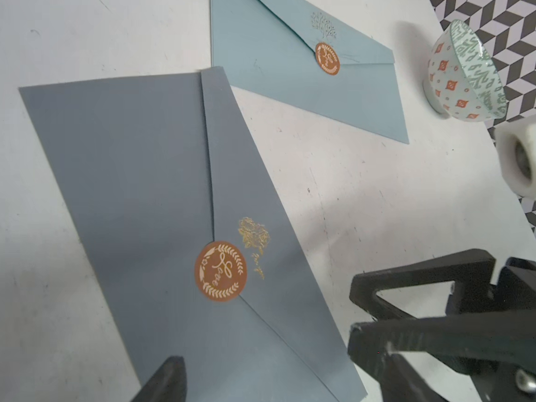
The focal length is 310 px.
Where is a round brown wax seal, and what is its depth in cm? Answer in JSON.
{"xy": [219, 272], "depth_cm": 17.2}
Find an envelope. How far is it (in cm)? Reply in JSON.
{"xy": [268, 28], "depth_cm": 25.4}
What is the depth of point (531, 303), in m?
0.133
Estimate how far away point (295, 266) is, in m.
0.201
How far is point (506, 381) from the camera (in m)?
0.119
